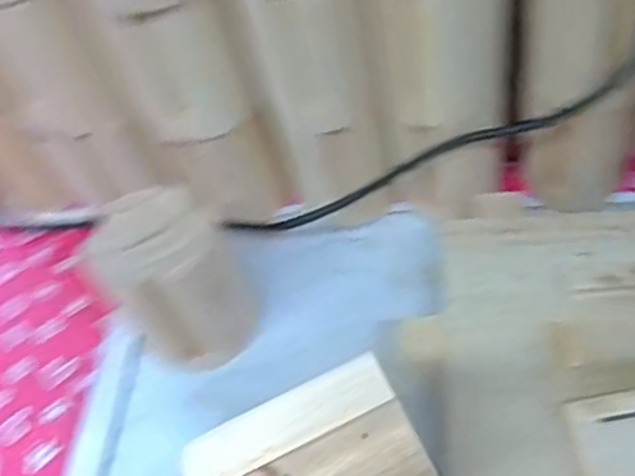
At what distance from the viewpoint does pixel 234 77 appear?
0.497 meters

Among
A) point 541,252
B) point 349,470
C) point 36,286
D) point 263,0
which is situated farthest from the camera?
point 36,286

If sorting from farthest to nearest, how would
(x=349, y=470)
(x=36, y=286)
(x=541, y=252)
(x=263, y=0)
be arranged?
(x=36, y=286)
(x=541, y=252)
(x=263, y=0)
(x=349, y=470)

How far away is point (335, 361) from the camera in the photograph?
50.1cm

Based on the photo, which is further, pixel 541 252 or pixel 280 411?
pixel 541 252

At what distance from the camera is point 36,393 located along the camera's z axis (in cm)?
53.4

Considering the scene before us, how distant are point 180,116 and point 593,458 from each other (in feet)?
1.122

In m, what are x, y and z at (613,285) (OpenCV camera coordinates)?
(0.194, 0.030, 0.459)

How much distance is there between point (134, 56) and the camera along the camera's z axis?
0.479m

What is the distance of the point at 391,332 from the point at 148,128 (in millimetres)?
209

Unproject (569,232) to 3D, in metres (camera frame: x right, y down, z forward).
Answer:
(0.178, -0.005, 0.505)

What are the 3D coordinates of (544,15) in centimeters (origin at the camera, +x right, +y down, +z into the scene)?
(13.6, -13.2, 44.1)

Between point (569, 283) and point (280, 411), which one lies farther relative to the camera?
point (569, 283)

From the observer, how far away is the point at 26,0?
1.538ft

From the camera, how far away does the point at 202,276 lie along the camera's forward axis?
47.3cm

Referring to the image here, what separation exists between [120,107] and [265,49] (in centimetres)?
10.8

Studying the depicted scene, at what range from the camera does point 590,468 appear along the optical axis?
1.285 ft

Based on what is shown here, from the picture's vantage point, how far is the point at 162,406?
0.513 m

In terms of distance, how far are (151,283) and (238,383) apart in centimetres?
9.7

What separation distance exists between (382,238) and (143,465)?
225 mm

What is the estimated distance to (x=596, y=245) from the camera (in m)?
0.491

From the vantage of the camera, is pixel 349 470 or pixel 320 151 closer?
pixel 349 470

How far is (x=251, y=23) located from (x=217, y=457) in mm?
252
